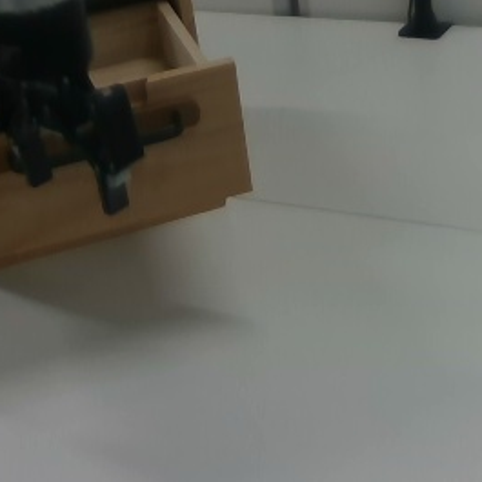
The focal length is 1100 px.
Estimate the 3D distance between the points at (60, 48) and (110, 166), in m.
0.090
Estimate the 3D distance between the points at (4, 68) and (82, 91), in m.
0.057
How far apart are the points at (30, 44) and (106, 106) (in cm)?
6.7
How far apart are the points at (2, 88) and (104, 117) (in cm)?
12.2
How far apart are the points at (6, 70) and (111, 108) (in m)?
0.079
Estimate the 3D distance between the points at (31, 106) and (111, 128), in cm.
8.0
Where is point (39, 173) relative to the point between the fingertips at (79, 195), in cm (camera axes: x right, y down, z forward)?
-3.6, -1.9, 1.9
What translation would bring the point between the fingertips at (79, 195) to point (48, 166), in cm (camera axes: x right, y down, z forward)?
-2.9, -2.5, 2.4
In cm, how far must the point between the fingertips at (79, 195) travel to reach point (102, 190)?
5.4
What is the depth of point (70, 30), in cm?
77.4
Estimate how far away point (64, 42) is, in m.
0.775
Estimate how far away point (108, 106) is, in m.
0.779
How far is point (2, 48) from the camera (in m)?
0.773
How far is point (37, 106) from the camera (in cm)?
82.7
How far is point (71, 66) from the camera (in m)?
0.785
